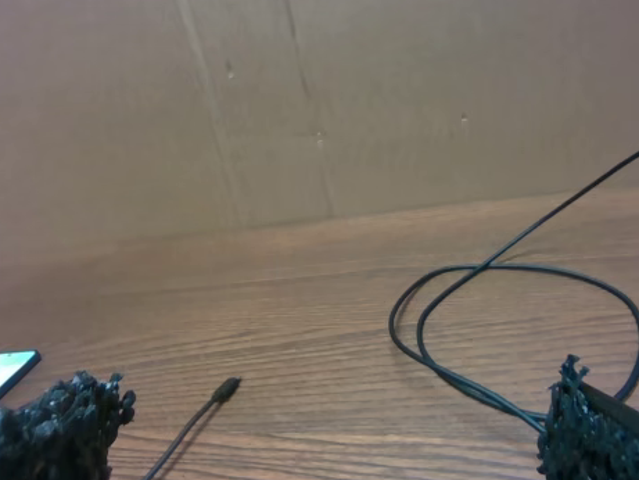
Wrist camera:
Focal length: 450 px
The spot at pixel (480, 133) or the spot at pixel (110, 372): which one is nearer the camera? spot at pixel (110, 372)
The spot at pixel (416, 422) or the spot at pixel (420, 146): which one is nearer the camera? spot at pixel (416, 422)
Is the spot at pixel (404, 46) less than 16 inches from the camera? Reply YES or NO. NO
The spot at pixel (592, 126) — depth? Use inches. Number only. 20.8
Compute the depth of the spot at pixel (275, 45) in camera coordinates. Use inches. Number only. 22.6
